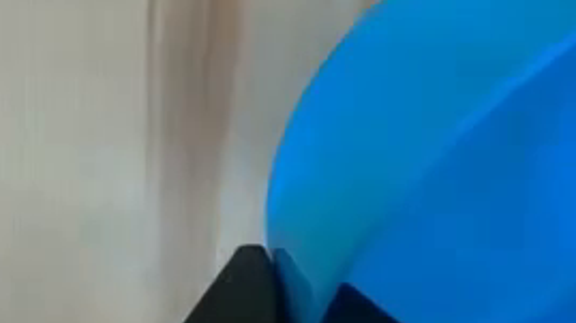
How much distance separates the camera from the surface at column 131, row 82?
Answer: Roughly 5.9 inches
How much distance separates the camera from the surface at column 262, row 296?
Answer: Roughly 3.4 inches
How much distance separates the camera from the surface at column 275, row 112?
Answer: Roughly 6.5 inches
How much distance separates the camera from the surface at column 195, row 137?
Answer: Roughly 6.3 inches
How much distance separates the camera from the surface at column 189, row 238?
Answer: Roughly 6.7 inches
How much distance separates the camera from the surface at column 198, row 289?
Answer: Roughly 7.0 inches
